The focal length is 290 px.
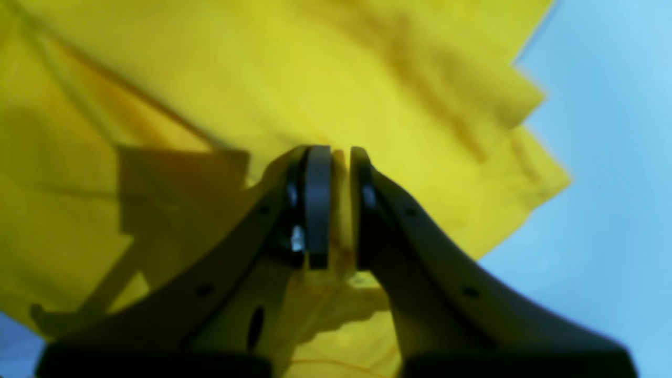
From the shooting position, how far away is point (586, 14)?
5.69 inches

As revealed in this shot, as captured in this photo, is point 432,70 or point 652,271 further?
point 652,271

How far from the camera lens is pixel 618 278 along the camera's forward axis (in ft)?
0.642

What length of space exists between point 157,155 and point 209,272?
0.085 meters

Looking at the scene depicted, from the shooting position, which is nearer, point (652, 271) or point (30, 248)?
point (30, 248)

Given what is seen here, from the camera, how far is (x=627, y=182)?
0.177m

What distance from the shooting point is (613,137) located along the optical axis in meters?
0.166

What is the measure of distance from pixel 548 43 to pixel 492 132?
53mm

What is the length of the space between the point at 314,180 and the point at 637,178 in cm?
21.4

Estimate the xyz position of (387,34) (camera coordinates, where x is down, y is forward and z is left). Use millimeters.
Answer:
(-67, 125, -22)

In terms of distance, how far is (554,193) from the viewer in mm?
162

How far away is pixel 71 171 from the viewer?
0.118 metres

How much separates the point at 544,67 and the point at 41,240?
24.6cm

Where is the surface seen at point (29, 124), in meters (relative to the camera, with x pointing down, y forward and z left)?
(-0.026, 0.112, 0.122)

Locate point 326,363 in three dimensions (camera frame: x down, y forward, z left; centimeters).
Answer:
(8.9, 14.7, 0.5)

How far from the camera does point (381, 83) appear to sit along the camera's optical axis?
5.20 inches

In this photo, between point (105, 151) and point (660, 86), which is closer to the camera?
point (105, 151)

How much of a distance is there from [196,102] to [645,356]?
0.367 m

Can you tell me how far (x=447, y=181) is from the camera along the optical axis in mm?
148

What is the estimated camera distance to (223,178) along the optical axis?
12.2cm

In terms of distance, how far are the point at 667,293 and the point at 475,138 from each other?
219 mm
